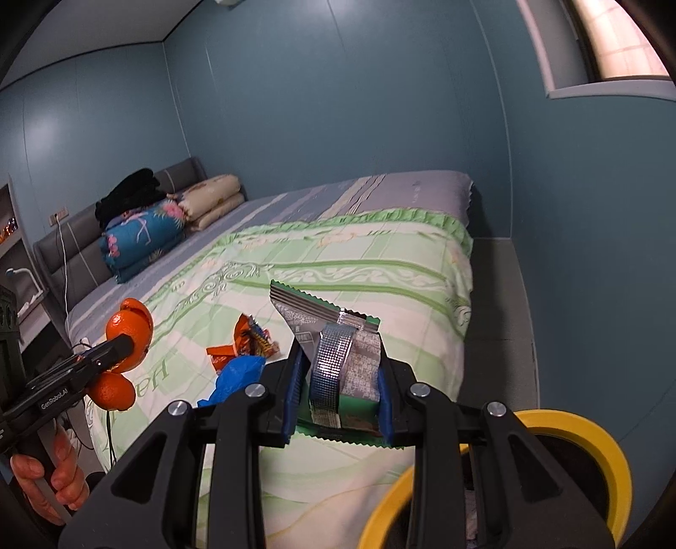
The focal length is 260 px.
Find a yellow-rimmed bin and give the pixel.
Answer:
(583, 427)

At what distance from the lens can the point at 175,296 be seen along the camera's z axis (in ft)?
2.42

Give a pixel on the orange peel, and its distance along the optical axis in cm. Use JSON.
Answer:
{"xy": [127, 330], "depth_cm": 16.2}

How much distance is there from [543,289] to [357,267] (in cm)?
73.1

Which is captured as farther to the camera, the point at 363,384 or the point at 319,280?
the point at 319,280

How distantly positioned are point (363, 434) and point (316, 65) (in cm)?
186.0

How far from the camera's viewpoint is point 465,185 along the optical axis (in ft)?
3.82

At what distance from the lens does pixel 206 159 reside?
2130 millimetres

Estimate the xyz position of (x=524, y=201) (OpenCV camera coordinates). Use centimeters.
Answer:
(89.8, -34.6, 96.5)

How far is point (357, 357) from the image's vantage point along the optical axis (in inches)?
3.71

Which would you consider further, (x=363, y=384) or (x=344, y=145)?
(x=344, y=145)

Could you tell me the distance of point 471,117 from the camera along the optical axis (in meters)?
1.11

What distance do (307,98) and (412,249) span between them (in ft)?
4.89

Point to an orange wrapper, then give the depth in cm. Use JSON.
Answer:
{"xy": [245, 342], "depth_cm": 39.3}

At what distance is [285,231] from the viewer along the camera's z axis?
3.019 feet

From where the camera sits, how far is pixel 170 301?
0.72 meters

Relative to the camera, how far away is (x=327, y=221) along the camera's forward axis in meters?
0.98

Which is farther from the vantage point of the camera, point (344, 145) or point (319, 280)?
point (344, 145)

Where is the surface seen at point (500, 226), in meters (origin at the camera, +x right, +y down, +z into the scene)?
(1.035, -0.302, 1.383)

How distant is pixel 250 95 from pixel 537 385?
2.40m
